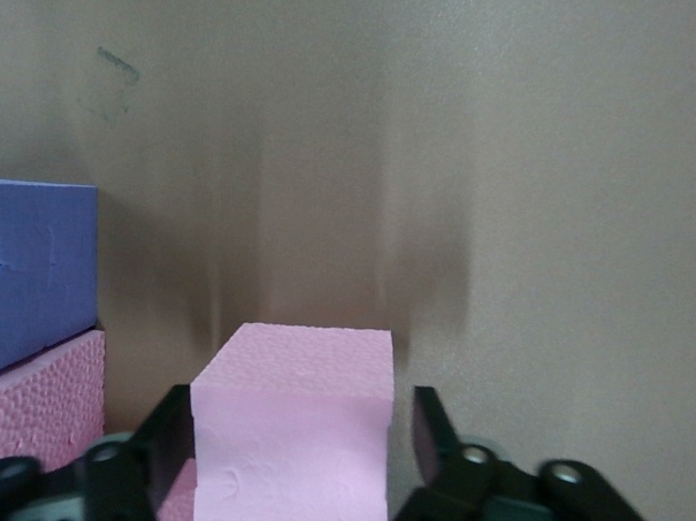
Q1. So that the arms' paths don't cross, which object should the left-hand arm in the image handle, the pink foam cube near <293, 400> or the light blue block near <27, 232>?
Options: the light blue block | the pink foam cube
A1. the light blue block

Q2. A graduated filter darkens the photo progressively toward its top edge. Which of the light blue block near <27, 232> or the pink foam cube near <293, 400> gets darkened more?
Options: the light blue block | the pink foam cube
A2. the light blue block

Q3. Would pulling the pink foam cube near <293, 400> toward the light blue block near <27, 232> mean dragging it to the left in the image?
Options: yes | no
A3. yes

